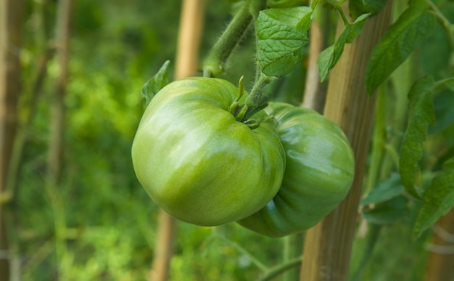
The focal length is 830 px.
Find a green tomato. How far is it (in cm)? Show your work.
Location: (206, 154)
Edges: (148, 106), (265, 203)
Span in pixels = sqrt((265 - 148)^2 + (203 - 106)^2) = 152 px
True span: about 7.6 cm
Distance from the camera = focal length * true span / span in pixels = 830 * 7.6 / 152 = 41.5 cm
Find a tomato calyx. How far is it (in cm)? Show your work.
Location: (246, 110)
Edges: (238, 82), (256, 127)
Span in pixels = sqrt((256 - 238)^2 + (127 - 82)^2) = 48 px
True span: about 2.5 cm
Distance from the camera = focal length * true span / span in pixels = 830 * 2.5 / 48 = 43.2 cm
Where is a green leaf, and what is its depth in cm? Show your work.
Location: (416, 131)
Edges: (407, 191), (426, 76)
Span in pixels = sqrt((426 - 407)^2 + (191 - 76)^2) = 117 px
True span: about 6.5 cm
Distance from the camera = focal length * true span / span in pixels = 830 * 6.5 / 117 = 46.1 cm
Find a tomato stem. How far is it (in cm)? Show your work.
Location: (257, 96)
Edges: (244, 120), (267, 75)
Span in pixels = sqrt((267 - 244)^2 + (120 - 75)^2) = 51 px
True span: about 2.5 cm
Distance from the camera = focal length * true span / span in pixels = 830 * 2.5 / 51 = 40.7 cm
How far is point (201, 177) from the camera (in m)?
0.41
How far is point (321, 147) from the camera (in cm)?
46.8
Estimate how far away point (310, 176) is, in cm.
46.2
